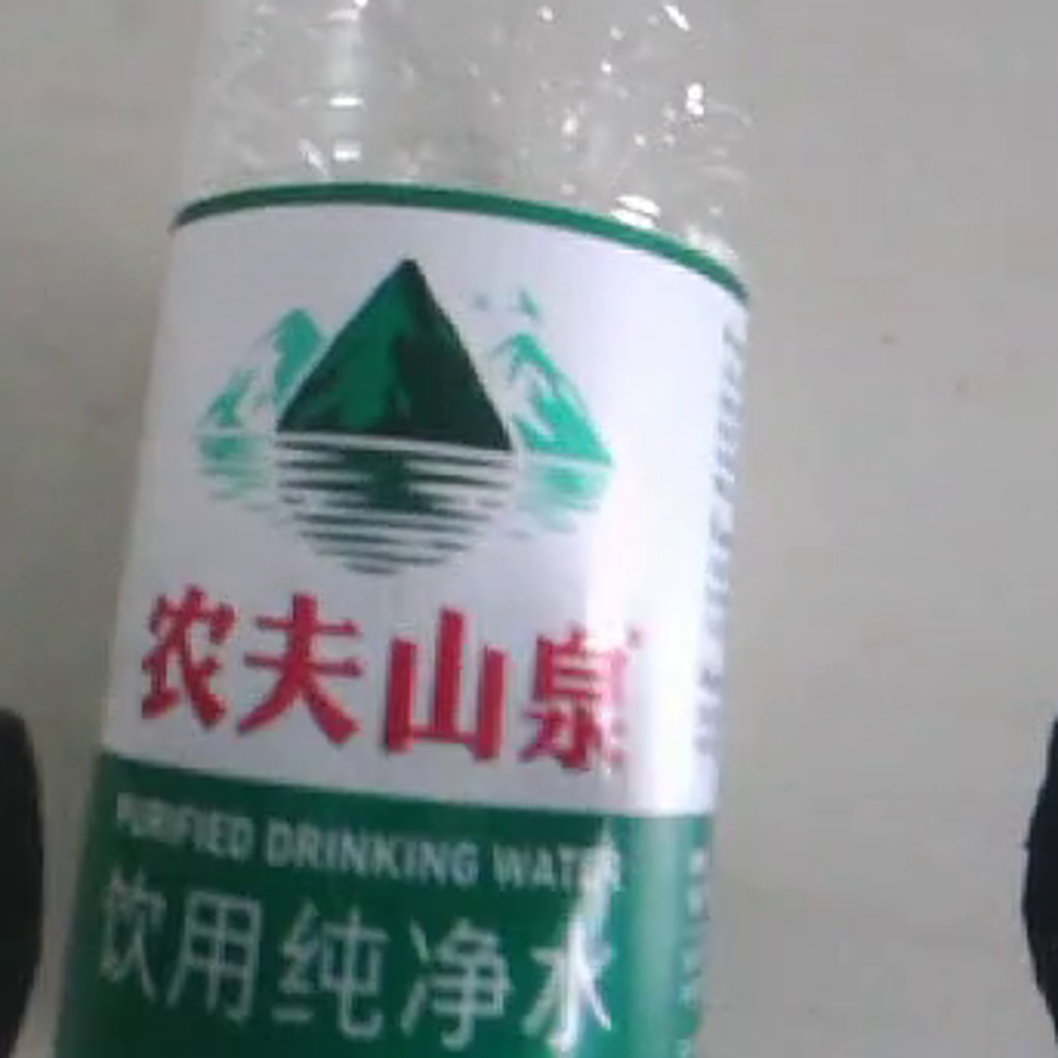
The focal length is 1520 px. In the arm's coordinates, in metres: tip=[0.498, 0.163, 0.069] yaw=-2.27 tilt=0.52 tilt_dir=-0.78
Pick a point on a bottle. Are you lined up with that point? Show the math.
Bottle: pixel (411, 720)
Spot straight below the gripper: (543, 802)
Gap right in the image ~ -0.011 m
Gap up in the image ~ 0.007 m
Image right, in the arm's axes = (cos(yaw), sin(yaw)) = (cos(-2.27), sin(-2.27)) = (-0.644, -0.765)
Image up, in the arm's axes = (-sin(yaw), cos(yaw)) = (0.765, -0.644)
Move = gap right * image right + gap up * image up = -0.011 * (-0.644, -0.765) + 0.007 * (0.765, -0.644) = (0.012, 0.004) m
Target = tip + move = (0.498, 0.163) + (0.012, 0.004) = (0.510, 0.167) m
Length of the move = sqrt(0.012**2 + 0.004**2) = 0.013 m
Lined up (within 0.02 m)? 0.013 < 0.02, so yes
